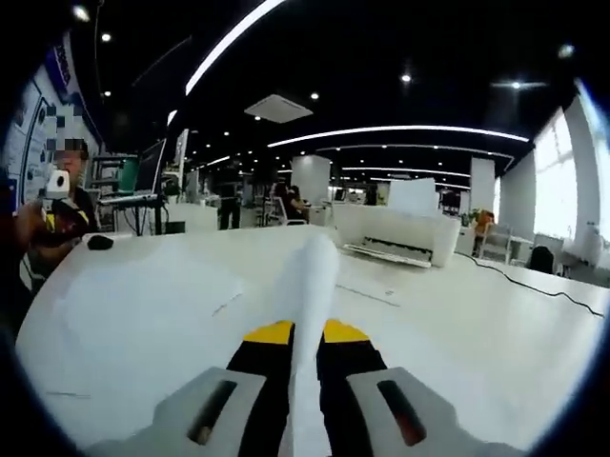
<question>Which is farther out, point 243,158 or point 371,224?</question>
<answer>Point 243,158</answer>
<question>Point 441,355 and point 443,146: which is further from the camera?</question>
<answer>Point 443,146</answer>
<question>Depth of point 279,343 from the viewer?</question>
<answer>~0.08 m</answer>
